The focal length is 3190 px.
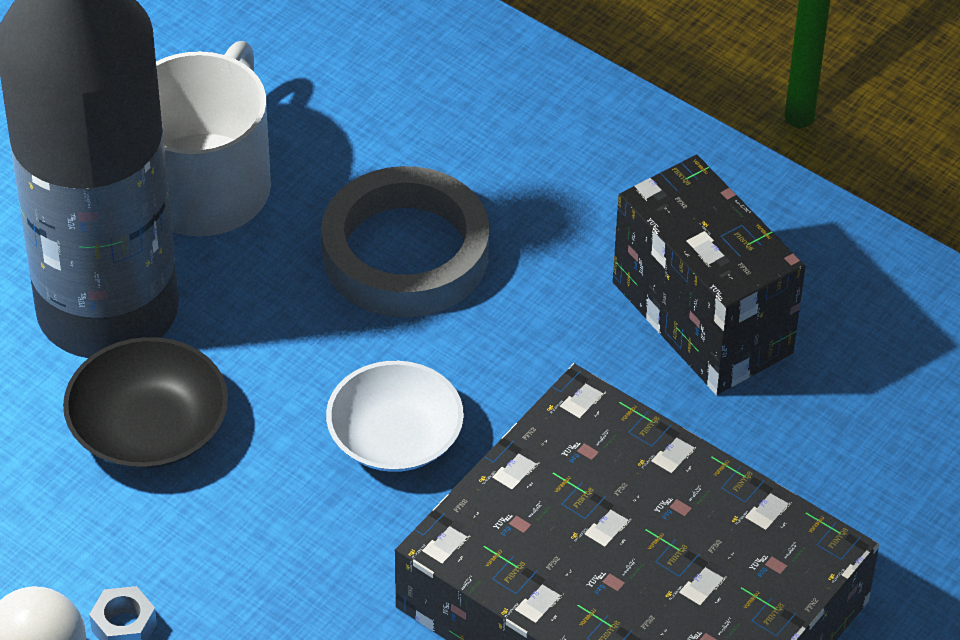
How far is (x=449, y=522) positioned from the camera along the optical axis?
178.7 centimetres

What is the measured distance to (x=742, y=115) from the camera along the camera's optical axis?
294.6cm

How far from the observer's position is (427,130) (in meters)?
2.06

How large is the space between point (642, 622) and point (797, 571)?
3.70 inches

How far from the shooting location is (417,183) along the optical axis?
2.00 m

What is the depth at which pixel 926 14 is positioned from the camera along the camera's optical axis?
119.42 inches

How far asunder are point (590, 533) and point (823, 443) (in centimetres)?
19.0

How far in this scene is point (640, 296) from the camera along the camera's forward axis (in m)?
1.95

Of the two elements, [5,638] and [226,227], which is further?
[226,227]

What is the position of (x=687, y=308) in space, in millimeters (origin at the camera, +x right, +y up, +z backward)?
(124, 7, -1901)

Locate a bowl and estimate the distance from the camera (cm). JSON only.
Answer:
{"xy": [394, 415], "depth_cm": 190.3}

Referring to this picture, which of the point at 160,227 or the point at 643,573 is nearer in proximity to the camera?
the point at 643,573

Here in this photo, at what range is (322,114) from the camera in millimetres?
2065

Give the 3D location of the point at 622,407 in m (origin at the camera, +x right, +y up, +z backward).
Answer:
(0.082, -0.051, -1.840)

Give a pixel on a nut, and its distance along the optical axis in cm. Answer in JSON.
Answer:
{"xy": [120, 605], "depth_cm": 180.9}

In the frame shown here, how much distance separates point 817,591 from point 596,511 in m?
0.13

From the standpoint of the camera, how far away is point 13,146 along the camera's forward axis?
1823mm

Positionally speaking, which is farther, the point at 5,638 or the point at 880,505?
the point at 880,505

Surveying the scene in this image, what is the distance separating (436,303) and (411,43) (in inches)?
9.16
